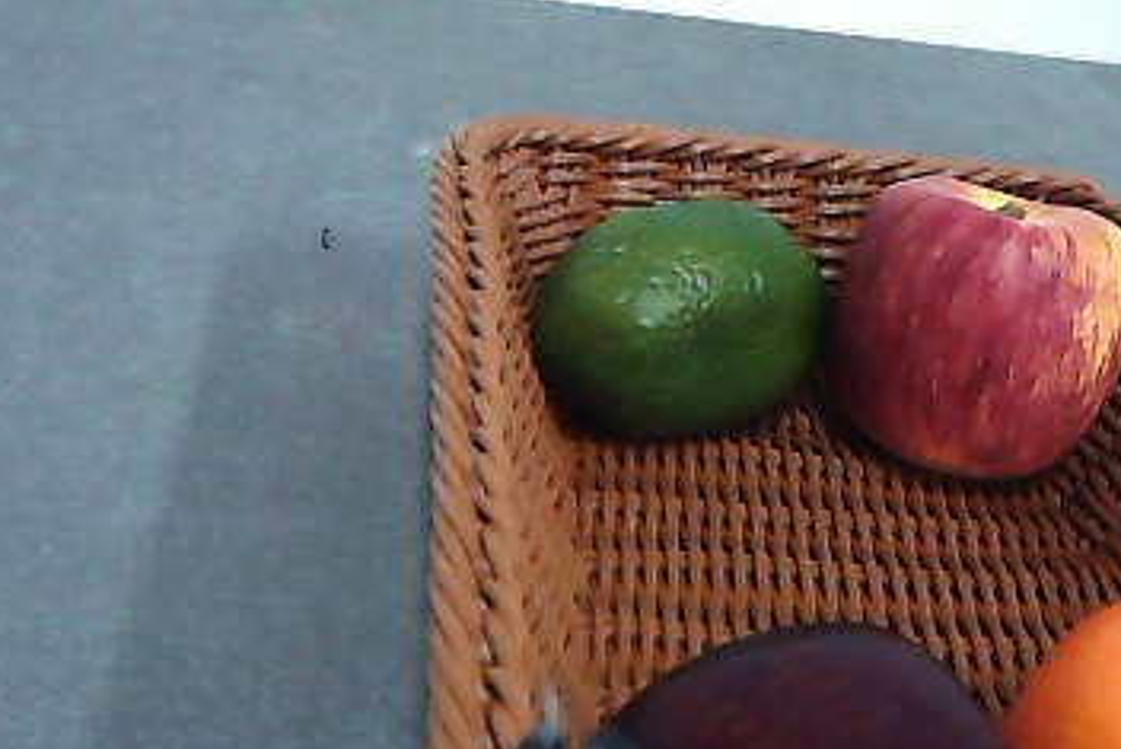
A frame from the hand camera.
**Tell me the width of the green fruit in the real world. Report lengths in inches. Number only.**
2.9

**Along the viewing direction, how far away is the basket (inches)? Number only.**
13.4

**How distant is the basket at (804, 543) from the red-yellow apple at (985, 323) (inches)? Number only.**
2.6

